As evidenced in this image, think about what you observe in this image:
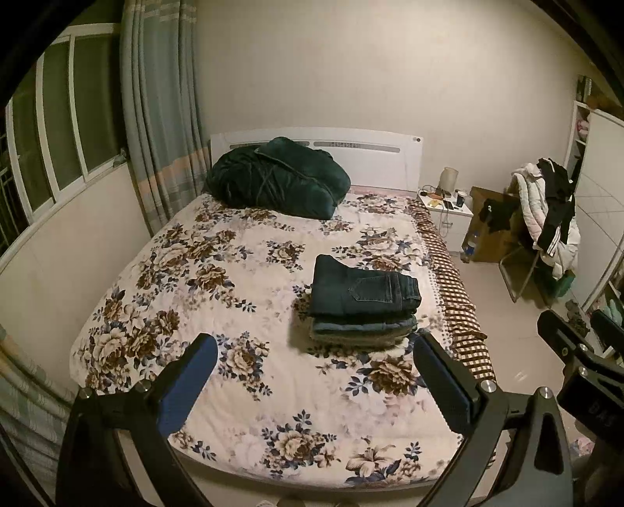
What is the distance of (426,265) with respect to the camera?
1.052 meters

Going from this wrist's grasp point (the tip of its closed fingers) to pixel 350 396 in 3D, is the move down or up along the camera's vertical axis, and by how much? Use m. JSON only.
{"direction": "down", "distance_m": 0.350}

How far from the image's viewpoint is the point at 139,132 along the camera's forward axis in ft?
3.359

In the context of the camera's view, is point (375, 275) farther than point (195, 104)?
No

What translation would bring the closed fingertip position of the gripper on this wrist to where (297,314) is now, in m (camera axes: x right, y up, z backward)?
(-0.058, -0.148, -0.711)

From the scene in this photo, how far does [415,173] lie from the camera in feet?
5.713

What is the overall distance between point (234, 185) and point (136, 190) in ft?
2.343

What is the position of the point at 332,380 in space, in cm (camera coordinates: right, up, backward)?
(5.6, -34.9, -64.8)

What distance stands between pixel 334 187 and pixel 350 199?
7.29 inches

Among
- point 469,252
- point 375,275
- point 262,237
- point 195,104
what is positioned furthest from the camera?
point 469,252

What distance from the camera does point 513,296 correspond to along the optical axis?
146.8 centimetres

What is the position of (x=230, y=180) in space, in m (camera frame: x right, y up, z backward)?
(-0.526, 0.526, -1.387)

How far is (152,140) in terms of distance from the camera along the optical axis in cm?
114.3

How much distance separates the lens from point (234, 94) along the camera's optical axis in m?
1.519

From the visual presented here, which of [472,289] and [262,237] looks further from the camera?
[472,289]

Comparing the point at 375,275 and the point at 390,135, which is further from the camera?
the point at 390,135

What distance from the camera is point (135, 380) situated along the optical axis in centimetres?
58.5

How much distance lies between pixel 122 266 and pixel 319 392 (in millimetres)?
1442

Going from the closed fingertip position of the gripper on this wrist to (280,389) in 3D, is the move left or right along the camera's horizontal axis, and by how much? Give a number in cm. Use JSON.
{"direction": "left", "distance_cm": 9.8}

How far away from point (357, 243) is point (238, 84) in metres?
1.610

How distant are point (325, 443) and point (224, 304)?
0.613m

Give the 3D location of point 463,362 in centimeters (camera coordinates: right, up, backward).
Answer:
(50.8, -33.5, -64.0)

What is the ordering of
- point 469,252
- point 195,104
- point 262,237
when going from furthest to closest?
1. point 469,252
2. point 195,104
3. point 262,237

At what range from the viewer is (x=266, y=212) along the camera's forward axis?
1.406 metres

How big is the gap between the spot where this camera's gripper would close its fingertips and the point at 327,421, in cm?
59.4

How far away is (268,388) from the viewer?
2.065 feet

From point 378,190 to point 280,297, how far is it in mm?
1283
